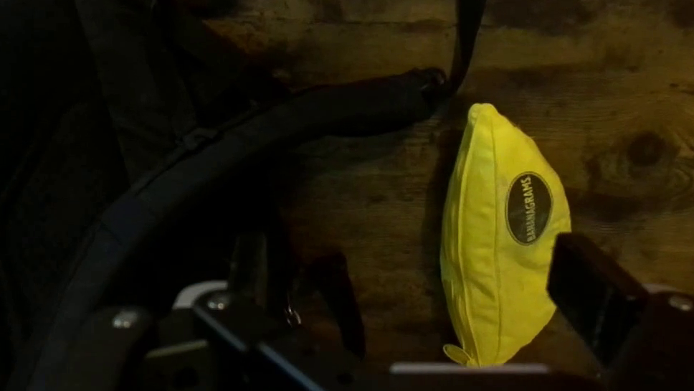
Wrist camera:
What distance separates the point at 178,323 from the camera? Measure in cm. 11.1 cm
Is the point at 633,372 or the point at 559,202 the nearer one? The point at 633,372
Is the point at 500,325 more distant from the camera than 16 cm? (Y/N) Y
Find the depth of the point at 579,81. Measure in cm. 38.3 cm
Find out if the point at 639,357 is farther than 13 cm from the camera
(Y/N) N
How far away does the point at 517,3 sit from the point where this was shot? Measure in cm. 36.5 cm
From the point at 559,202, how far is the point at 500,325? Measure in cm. 9.9 cm
